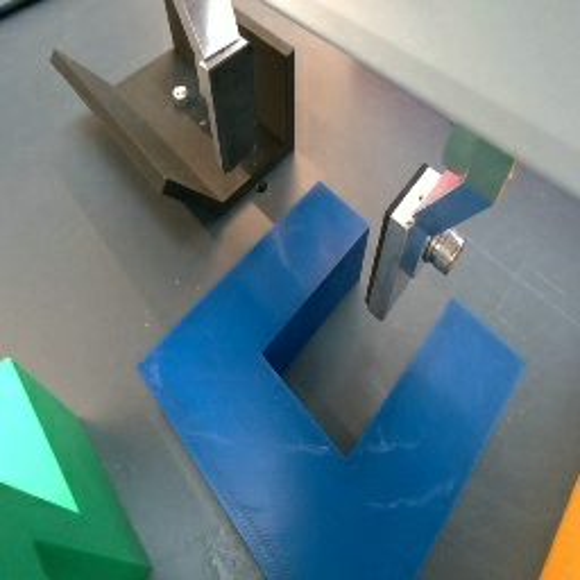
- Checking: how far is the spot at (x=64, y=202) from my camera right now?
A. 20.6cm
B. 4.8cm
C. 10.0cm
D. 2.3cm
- A
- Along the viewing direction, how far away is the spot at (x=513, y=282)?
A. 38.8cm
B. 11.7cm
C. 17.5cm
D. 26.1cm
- C
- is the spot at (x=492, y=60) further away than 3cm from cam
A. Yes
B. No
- A
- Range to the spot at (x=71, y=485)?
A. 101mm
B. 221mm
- A
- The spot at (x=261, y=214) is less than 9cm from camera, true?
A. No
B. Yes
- A
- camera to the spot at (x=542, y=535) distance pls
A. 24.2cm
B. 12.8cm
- B
